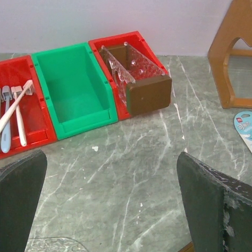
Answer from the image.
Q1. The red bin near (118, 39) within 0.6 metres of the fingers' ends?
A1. Yes.

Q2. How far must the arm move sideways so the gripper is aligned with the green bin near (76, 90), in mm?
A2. 95 millimetres to the left, approximately.

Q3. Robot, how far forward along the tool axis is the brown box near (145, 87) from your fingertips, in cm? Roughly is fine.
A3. Around 21 centimetres to go.

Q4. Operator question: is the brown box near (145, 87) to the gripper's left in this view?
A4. No.

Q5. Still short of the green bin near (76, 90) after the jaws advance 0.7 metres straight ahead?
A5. No.

